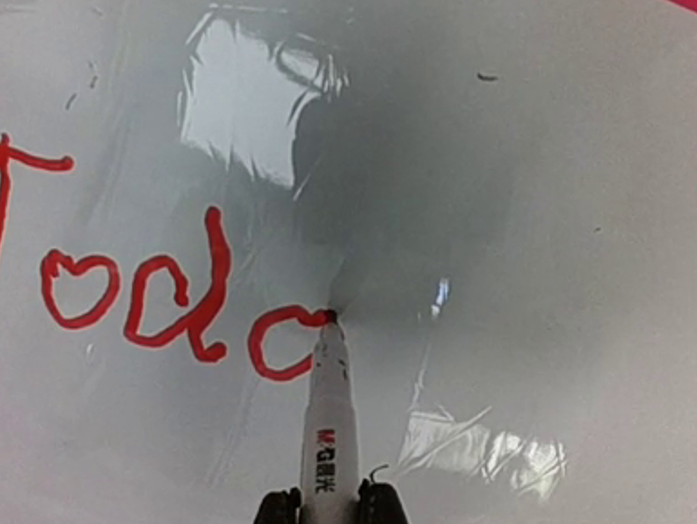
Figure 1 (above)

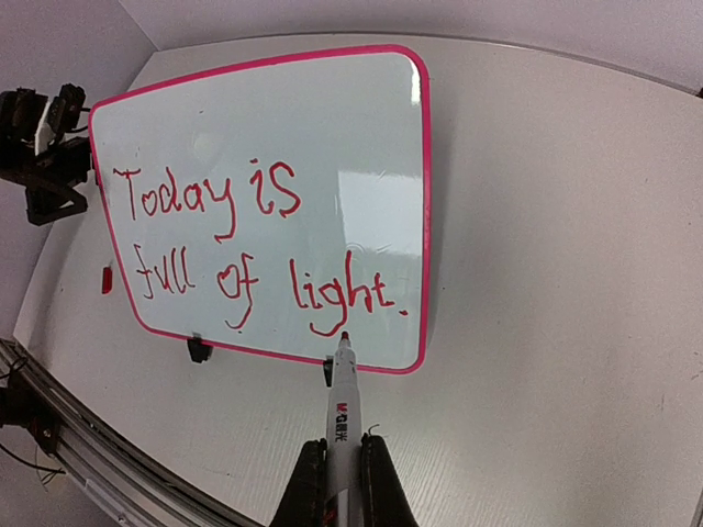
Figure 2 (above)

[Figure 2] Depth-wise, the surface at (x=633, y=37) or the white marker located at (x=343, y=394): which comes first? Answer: The white marker located at (x=343, y=394)
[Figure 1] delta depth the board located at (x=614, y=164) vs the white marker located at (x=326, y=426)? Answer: 2.6 cm
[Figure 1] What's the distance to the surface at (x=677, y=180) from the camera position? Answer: 13.7 cm
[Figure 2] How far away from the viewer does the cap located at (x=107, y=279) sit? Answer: 51.0 cm
